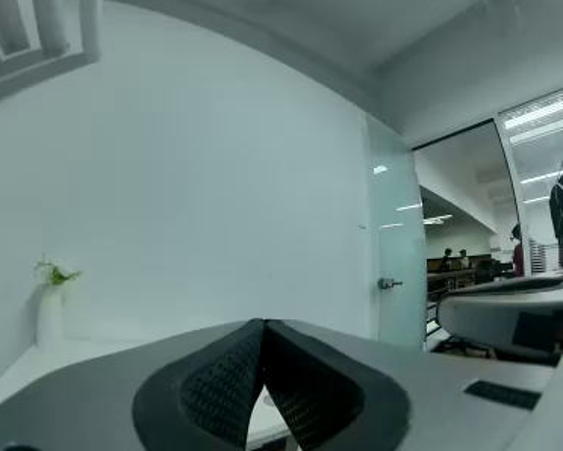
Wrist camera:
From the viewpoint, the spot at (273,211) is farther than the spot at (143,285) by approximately 37.5 centimeters.
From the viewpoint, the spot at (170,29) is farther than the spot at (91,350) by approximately 35.4 centimeters.
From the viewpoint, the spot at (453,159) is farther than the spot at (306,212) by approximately 144.3 centimeters.
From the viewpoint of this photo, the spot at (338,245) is 139.6 centimeters away.
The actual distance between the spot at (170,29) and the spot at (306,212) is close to 136.3 centimeters.
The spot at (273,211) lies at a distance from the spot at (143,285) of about 70.4 centimeters.
